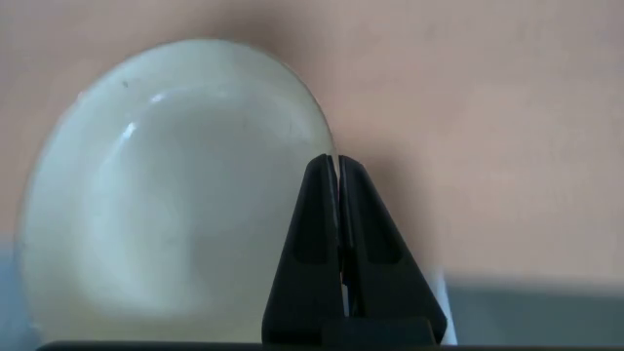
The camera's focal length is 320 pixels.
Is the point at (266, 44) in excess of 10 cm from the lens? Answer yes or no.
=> yes
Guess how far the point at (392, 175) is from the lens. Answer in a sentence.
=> The camera sees the point at (392, 175) at a depth of 17.7 cm.
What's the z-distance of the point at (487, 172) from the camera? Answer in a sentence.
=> From the look of it, the point at (487, 172) is 17.0 cm from the camera.
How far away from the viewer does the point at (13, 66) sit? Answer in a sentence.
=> Looking through the camera, the point at (13, 66) is about 24.8 cm away.
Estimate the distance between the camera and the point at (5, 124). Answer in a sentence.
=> The distance between the lens and the point at (5, 124) is 23.0 cm.
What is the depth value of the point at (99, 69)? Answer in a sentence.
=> The z-distance from the camera to the point at (99, 69) is 23.4 cm.
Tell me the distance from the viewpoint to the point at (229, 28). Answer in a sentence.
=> Measured from the camera, the point at (229, 28) is 22.7 cm away.
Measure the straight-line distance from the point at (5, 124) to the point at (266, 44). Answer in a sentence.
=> The point at (5, 124) and the point at (266, 44) sit about 20.0 cm from each other.
